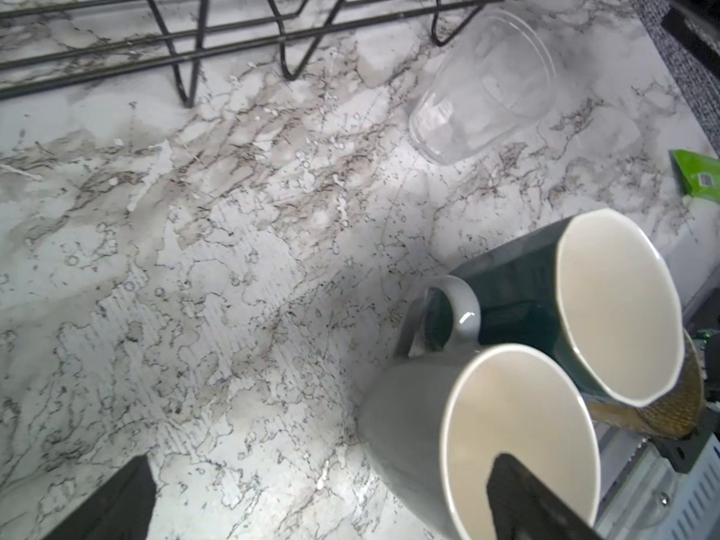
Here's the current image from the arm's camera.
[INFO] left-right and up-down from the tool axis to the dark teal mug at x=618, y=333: 154 mm to the right / 22 mm down
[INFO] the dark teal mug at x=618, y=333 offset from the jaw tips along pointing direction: 88 mm
